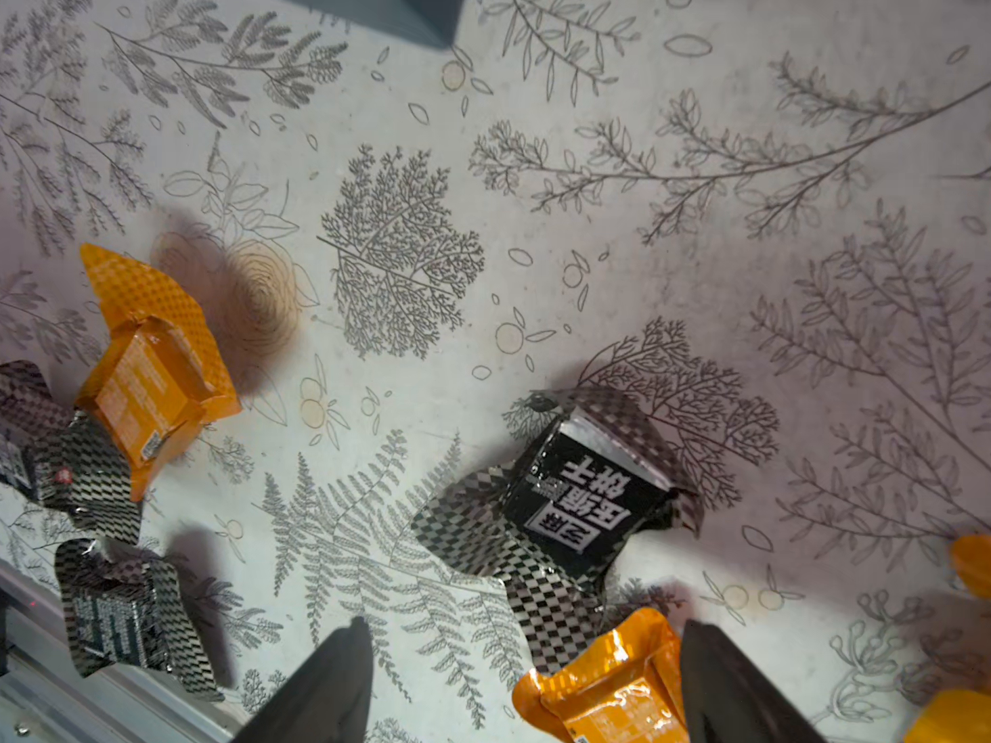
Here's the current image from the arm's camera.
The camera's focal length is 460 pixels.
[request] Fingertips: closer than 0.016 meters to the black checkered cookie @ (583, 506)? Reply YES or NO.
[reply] NO.
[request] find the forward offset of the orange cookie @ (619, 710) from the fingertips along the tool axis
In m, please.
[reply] 0.015
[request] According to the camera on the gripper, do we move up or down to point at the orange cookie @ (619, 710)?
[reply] down
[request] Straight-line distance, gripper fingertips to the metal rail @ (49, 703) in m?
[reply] 0.330
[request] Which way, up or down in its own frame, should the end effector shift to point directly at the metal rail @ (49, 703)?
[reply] down
